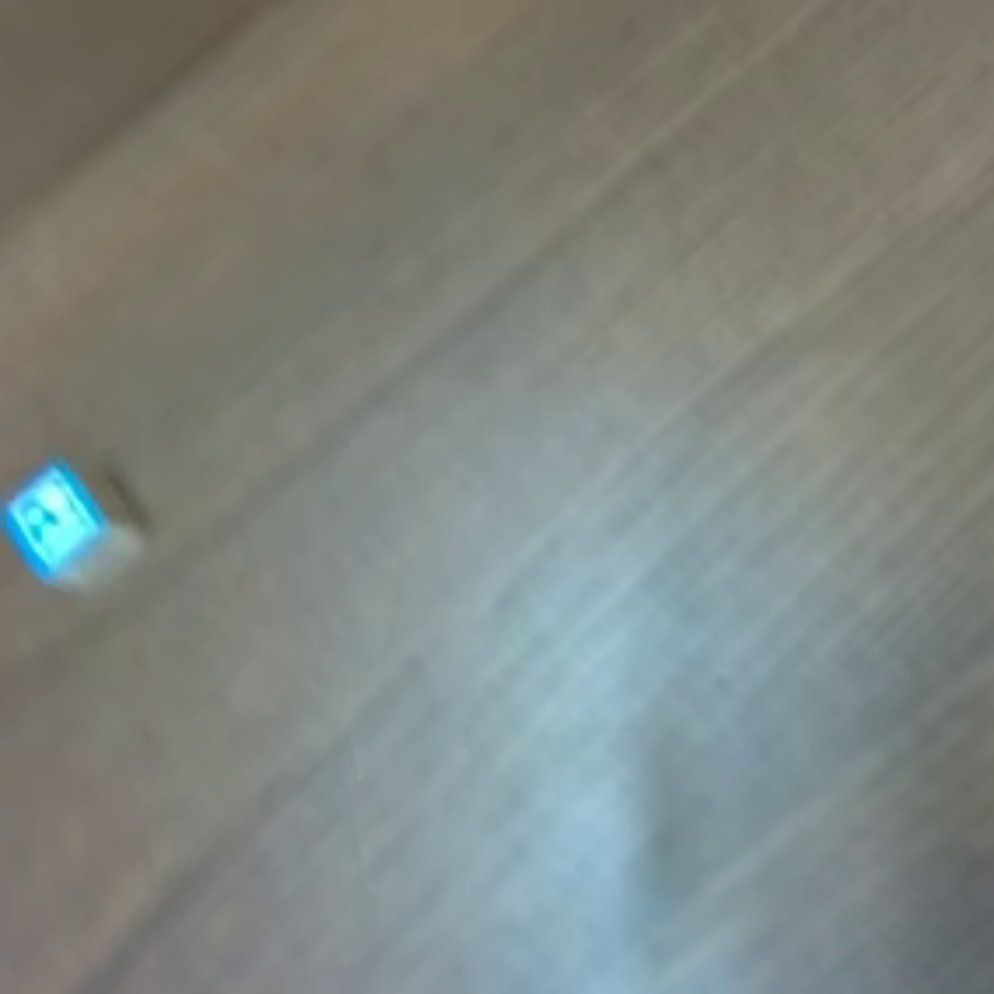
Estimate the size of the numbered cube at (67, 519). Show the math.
Physical span ~ 4.6 cm
Edges: (32, 477), (115, 576)
Span in pixels = sqrt((115 - 32)**2 + (576 - 477)**2) = 129 px
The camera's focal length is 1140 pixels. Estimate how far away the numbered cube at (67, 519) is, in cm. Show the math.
Distance from the camera = focal length * physical span / span in pixels = 1140 * 4.6 / 129 = 40.7 cm
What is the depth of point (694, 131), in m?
0.429
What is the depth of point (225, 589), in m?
0.410
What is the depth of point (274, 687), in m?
0.397
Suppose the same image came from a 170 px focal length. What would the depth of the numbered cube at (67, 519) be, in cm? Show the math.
Distance from the camera = focal length * physical span / span in pixels = 170 * 4.6 / 129 = 6.1 cm
